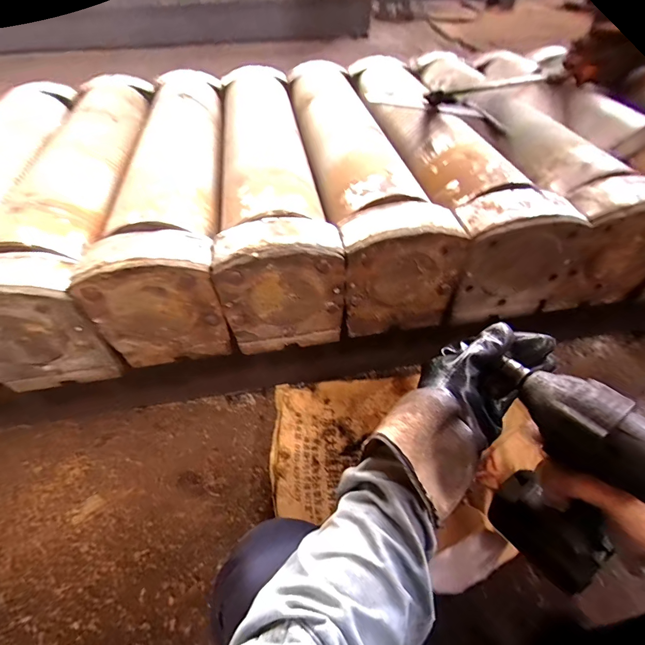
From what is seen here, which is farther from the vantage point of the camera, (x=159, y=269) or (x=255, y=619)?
(x=159, y=269)

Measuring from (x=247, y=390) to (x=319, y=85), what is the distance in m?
0.77

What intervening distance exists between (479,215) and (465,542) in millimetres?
630

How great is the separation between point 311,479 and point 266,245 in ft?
1.96

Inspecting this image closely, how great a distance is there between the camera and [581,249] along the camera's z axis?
51.3cm

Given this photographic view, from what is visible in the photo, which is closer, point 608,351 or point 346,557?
point 346,557

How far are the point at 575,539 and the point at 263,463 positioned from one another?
63.0cm

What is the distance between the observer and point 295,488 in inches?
30.77

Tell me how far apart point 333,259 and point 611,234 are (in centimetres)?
40.9

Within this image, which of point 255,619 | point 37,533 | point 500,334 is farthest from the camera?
point 37,533

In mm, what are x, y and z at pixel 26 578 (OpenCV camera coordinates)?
(-575, 496, 699)

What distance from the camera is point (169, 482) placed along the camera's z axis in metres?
0.82

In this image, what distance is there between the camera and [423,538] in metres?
0.30

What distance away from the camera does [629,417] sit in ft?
0.96

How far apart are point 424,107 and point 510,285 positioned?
383 mm

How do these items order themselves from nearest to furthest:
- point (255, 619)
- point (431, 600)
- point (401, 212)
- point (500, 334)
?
point (255, 619) → point (431, 600) → point (500, 334) → point (401, 212)

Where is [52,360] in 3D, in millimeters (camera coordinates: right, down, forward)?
(-350, 49, 466)

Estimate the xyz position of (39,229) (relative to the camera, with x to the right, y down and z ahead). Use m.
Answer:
(-0.356, -0.117, 0.452)

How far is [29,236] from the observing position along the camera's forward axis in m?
0.45

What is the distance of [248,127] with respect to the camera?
74.6 cm

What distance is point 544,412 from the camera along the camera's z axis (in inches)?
13.01

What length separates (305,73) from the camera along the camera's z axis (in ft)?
2.85

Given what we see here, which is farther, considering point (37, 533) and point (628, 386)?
point (628, 386)
